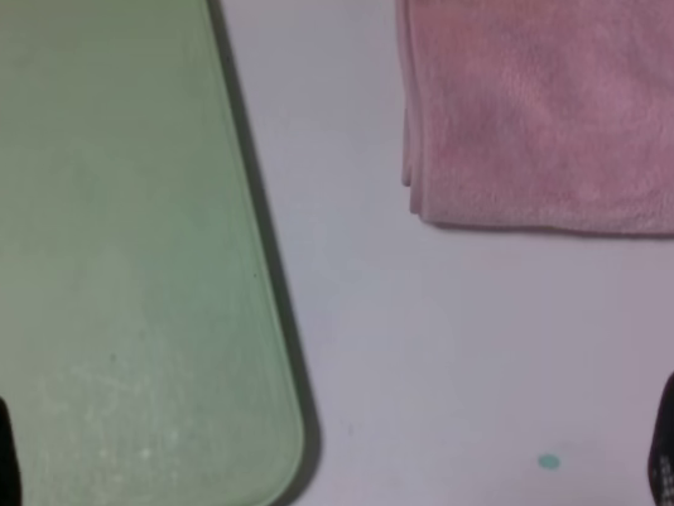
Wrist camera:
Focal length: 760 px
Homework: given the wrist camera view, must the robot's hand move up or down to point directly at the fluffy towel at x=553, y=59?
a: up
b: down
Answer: a
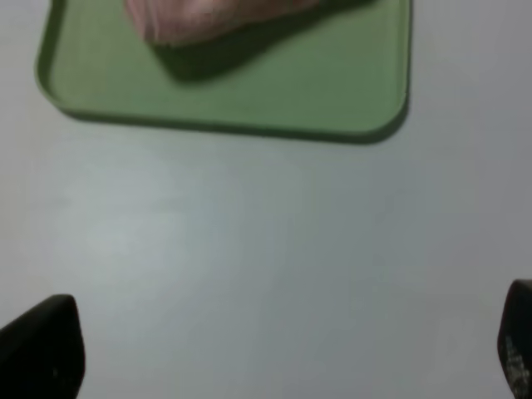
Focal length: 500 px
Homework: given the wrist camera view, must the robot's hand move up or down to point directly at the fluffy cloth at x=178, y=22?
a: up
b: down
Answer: a
